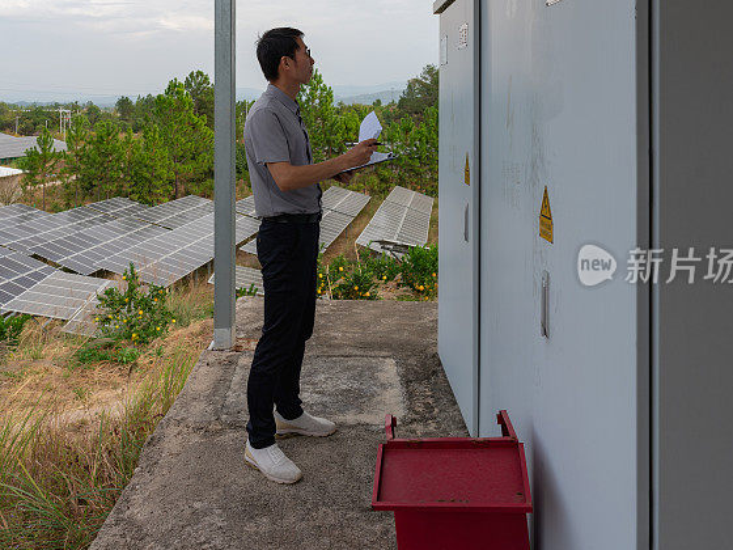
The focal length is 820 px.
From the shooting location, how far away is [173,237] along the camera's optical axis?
1774 cm

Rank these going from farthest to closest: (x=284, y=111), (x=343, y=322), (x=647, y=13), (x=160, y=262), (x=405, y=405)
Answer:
(x=160, y=262) → (x=343, y=322) → (x=405, y=405) → (x=284, y=111) → (x=647, y=13)

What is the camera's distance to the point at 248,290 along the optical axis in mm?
9968

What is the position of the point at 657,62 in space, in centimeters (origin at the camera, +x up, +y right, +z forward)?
(37, 51, 145)

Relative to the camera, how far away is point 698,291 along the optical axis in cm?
148

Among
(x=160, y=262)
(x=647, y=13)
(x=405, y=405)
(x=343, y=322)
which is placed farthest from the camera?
(x=160, y=262)

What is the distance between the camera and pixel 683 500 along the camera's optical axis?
60.1 inches

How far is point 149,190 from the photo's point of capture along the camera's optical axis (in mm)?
22815

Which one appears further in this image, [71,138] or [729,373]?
[71,138]

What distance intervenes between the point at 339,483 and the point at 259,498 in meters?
0.35

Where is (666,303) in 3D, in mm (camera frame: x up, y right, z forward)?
(-50, 537, 1486)

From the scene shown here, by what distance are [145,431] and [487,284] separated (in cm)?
214

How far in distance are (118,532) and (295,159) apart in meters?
1.66

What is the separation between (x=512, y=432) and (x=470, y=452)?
0.69 ft

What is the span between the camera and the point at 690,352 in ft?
4.91

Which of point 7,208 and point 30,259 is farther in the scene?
point 7,208

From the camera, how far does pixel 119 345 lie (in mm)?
7986

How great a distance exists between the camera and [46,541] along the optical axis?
334cm

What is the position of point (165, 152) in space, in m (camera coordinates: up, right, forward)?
(3.34, -5.48, 22.22)

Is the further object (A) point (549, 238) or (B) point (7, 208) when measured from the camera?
(B) point (7, 208)

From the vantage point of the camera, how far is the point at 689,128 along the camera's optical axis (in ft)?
4.76

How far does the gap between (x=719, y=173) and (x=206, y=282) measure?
1433 centimetres

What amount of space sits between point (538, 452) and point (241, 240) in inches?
625
